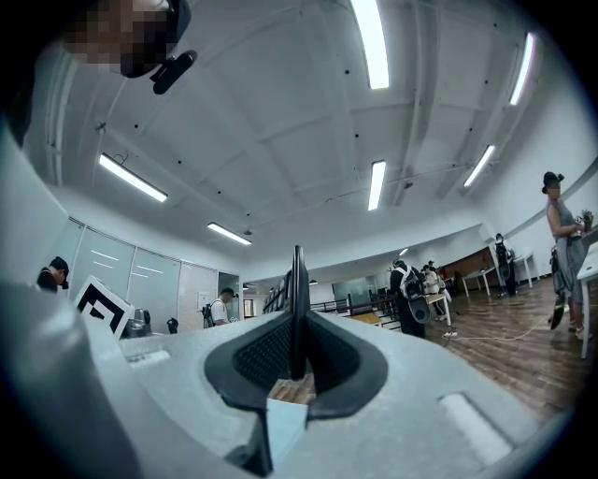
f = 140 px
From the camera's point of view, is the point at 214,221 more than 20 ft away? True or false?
False
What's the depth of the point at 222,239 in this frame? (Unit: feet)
13.5
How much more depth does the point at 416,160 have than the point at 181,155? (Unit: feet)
1.3
